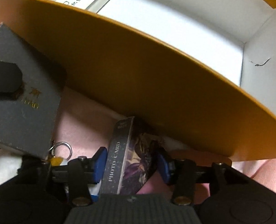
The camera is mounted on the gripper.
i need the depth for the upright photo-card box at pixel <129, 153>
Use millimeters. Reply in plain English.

The upright photo-card box at pixel <129, 153> sits 130 millimeters from the camera.

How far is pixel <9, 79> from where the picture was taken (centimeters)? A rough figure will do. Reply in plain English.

Looking through the camera, pixel <9, 79> is about 7 centimeters away.

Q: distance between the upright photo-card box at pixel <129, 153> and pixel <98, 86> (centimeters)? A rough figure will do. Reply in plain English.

The distance from the upright photo-card box at pixel <129, 153> to pixel <98, 86> is 6 centimeters.

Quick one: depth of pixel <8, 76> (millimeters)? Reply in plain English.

Pixel <8, 76> appears at a camera distance of 71 millimeters.

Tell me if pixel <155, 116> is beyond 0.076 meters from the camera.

yes

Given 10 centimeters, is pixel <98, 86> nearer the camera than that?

no

